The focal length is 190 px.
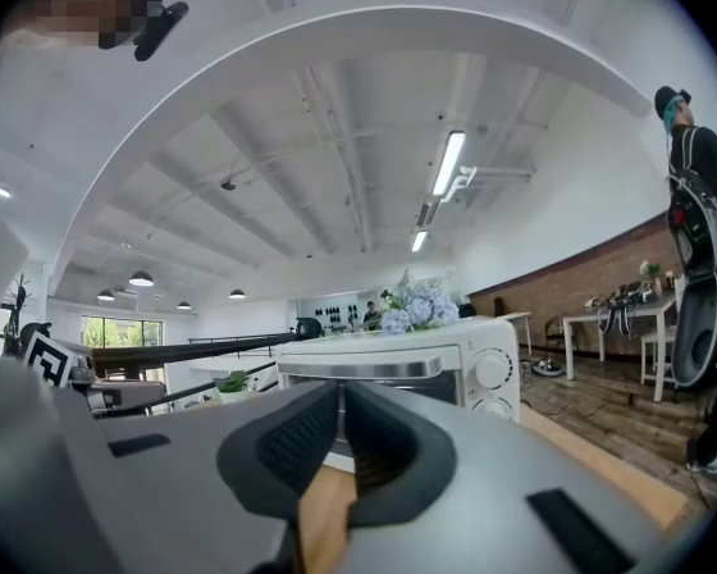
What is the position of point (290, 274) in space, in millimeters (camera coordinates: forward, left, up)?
(6219, 2297, 410)

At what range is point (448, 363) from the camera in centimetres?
23.3

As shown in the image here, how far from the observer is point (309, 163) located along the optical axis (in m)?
2.87

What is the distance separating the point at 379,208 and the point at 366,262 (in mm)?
2156

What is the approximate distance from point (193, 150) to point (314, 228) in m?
3.30

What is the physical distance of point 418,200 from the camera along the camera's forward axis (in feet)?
13.24

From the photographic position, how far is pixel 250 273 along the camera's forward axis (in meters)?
6.31

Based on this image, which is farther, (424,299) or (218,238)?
(218,238)

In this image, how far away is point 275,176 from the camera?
301.1cm

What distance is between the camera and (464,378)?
21.9cm

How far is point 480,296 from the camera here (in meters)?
5.20

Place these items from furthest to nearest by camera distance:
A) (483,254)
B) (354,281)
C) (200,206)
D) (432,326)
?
1. (354,281)
2. (483,254)
3. (200,206)
4. (432,326)

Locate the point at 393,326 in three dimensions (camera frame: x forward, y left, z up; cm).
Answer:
(29.1, -5.4, -6.0)

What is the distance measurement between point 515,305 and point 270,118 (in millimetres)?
5642

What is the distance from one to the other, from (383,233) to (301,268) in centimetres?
290.2

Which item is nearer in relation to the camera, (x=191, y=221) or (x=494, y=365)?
(x=494, y=365)

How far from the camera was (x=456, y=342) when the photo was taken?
0.23 metres

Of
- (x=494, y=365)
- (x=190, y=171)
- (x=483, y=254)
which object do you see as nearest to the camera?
(x=494, y=365)

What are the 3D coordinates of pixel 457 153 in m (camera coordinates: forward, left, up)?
(2.024, -1.274, 1.686)

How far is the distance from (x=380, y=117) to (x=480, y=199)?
285.9 cm

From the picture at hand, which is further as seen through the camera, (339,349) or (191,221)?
(191,221)

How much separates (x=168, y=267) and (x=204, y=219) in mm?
2888

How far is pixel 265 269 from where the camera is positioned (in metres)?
6.33
